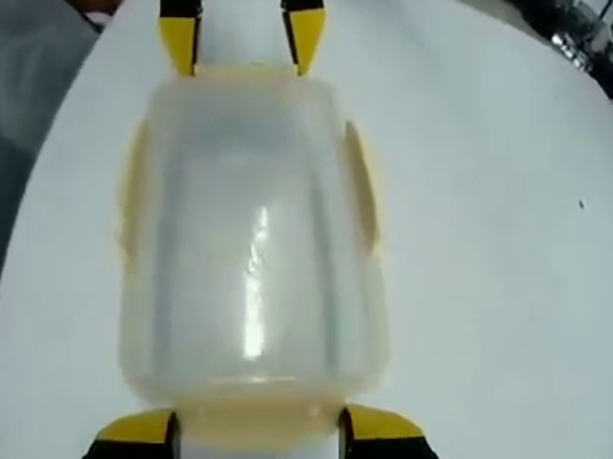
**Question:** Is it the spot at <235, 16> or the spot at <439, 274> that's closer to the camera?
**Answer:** spot at <439, 274>

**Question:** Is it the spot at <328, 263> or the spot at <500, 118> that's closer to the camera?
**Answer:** spot at <328, 263>

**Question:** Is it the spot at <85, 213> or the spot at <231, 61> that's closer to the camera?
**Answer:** spot at <85, 213>

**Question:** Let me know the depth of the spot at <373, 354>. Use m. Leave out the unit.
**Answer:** 0.188

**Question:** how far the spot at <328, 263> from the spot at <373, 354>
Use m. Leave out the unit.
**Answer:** 0.063

